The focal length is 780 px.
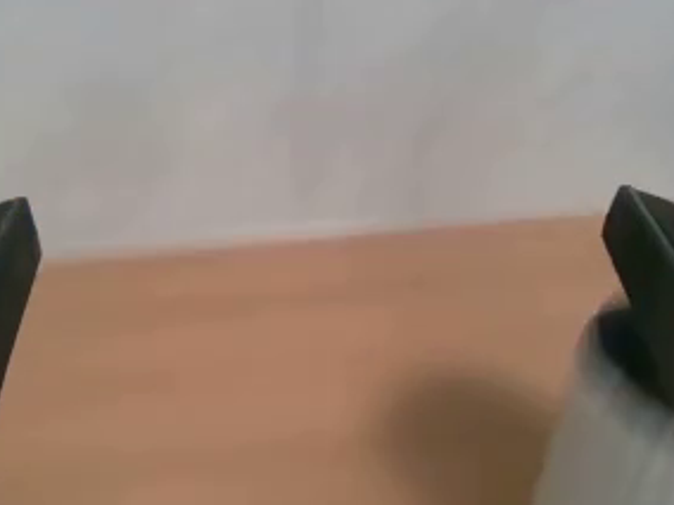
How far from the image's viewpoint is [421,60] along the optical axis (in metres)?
0.881

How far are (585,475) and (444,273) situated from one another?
419mm

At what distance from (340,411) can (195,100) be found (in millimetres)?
379

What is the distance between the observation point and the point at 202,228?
92.7cm

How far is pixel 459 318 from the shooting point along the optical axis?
2.641ft

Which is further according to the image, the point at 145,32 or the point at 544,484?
the point at 145,32

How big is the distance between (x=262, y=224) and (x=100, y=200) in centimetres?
19.6

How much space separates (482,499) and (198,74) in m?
0.510

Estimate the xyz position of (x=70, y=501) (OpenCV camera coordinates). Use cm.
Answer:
(-20.1, 18.8, 56.5)

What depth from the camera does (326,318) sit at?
2.575 feet

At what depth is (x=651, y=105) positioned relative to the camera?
1.004 meters

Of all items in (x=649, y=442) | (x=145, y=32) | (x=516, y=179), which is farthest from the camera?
(x=516, y=179)

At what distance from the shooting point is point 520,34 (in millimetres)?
898

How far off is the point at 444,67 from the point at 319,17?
0.163 m

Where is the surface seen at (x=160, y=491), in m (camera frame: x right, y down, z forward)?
(-0.135, 0.184, 0.582)

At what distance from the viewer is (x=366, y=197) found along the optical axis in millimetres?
968

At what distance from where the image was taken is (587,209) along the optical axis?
1.035m

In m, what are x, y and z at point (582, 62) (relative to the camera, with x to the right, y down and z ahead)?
(0.289, -0.224, 0.939)

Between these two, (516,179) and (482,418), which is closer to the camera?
(482,418)

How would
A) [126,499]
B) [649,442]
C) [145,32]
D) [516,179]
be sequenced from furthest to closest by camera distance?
[516,179] > [145,32] > [126,499] > [649,442]

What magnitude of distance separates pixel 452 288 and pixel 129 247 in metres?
0.364

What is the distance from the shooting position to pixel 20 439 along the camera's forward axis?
23.99 inches

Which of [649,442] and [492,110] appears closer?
[649,442]
